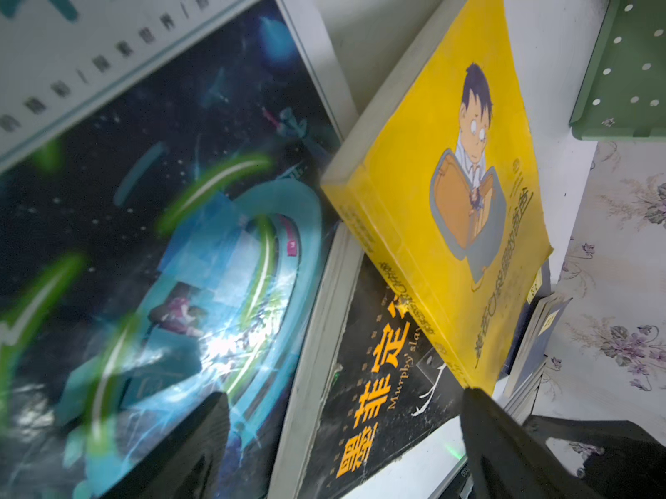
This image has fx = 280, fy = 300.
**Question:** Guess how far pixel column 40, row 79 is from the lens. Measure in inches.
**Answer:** 2.6

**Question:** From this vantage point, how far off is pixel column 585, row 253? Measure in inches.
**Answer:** 19.2

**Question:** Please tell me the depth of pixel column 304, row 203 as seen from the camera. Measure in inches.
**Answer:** 4.5

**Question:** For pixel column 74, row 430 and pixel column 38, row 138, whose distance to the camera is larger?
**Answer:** pixel column 74, row 430

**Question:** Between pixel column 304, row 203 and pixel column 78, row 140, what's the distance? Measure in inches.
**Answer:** 2.6

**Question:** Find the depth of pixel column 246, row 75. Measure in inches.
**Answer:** 3.4

